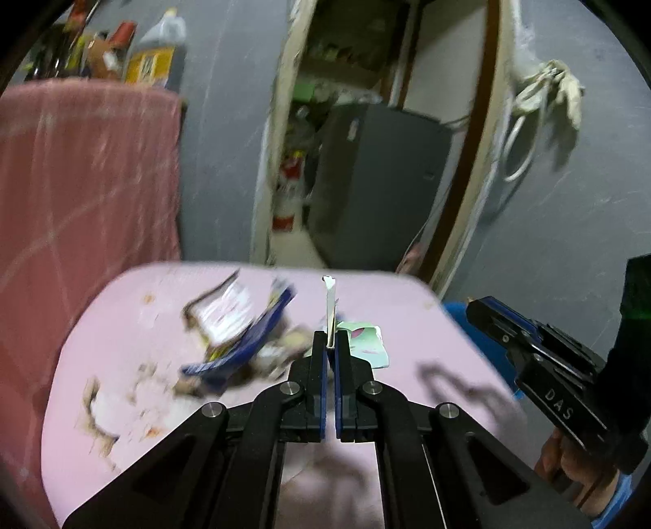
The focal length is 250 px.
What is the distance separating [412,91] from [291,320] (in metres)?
1.81

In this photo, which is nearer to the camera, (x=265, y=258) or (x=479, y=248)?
(x=265, y=258)

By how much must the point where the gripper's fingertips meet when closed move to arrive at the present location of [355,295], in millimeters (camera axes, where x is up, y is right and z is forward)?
(8, 36, 182)

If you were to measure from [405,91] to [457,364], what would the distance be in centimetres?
187.9

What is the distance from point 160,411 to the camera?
0.433 feet

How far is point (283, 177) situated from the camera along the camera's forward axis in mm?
1449

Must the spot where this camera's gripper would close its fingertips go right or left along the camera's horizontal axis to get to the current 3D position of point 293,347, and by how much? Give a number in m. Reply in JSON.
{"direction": "left", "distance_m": 0.028}

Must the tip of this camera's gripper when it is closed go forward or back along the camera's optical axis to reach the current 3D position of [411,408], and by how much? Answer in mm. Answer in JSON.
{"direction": "back", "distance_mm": 63}

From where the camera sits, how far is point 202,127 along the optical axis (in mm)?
472

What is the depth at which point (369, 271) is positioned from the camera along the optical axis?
1331mm

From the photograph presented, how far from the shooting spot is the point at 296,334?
0.23m

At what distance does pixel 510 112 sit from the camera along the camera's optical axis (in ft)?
1.79

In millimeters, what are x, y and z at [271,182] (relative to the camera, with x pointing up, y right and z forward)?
(240, -145, 615)

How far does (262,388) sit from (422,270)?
1.00 m

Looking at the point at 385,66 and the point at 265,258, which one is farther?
the point at 385,66

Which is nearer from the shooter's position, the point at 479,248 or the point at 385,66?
the point at 479,248

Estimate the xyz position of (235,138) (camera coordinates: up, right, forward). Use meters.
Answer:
(0.329, -0.222, 0.514)

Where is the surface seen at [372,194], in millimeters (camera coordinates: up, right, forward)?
(354, 203, 1065)

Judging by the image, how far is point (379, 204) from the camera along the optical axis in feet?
3.63

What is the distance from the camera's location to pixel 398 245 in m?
1.27

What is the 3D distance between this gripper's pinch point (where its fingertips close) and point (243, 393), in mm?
96

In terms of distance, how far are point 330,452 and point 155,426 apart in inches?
4.97

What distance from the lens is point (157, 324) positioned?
0.20m

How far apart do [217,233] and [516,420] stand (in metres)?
0.74

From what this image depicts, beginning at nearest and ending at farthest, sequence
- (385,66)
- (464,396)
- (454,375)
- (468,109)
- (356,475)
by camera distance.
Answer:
(356,475), (464,396), (454,375), (468,109), (385,66)

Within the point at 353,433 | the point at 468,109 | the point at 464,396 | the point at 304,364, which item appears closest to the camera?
the point at 353,433

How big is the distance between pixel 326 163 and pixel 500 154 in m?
0.90
